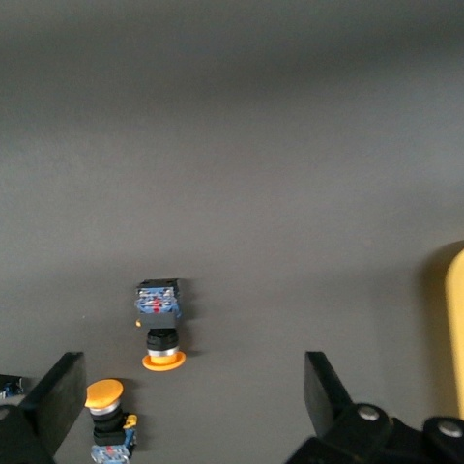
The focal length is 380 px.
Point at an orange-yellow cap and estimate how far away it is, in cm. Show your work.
Position in the image: (105, 391)
Edge pixels: (104, 380), (104, 408)
Apparent size = 408 - 380 = 28 px
True size ≈ 2.8 cm
Depth = focal length * true size / apparent size = 380 * 2.8 / 28 = 38.0 cm
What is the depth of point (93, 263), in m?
0.357
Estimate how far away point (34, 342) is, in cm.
37.6
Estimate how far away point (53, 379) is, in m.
0.127
